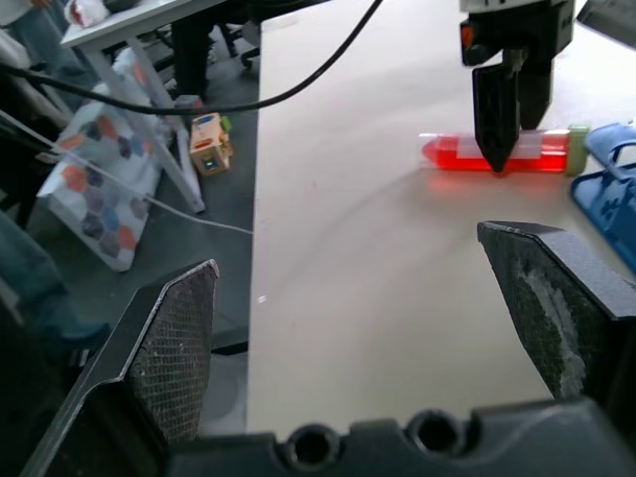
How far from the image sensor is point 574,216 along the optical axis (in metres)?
0.267

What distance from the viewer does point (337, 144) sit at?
377 mm

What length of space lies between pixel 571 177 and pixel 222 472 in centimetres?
31.3

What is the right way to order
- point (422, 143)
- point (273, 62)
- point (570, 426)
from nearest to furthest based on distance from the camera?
point (570, 426), point (422, 143), point (273, 62)

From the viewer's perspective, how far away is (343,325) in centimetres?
24.3

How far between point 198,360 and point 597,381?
0.072 m

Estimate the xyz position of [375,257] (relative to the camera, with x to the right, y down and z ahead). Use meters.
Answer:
(0.038, 0.013, 0.275)

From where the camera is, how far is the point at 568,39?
0.251 metres

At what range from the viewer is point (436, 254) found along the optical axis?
267 millimetres

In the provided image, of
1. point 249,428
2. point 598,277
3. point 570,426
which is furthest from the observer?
point 249,428

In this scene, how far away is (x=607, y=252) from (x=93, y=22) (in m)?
1.208

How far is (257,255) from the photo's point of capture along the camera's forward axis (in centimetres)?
29.7

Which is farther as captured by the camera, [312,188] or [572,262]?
[312,188]

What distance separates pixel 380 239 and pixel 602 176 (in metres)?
0.149

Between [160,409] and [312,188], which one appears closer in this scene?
[160,409]

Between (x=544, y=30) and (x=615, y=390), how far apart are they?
240 millimetres

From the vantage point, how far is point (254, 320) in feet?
0.845

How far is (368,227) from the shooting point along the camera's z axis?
29.7 centimetres

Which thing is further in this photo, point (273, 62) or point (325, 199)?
point (273, 62)

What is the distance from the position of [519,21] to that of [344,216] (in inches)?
6.41

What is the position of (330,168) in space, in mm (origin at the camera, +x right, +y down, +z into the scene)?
(11, -60, 353)

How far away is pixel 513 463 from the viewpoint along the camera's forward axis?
0.134 ft

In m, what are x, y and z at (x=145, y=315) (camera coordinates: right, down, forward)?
(-0.029, 0.013, 0.069)
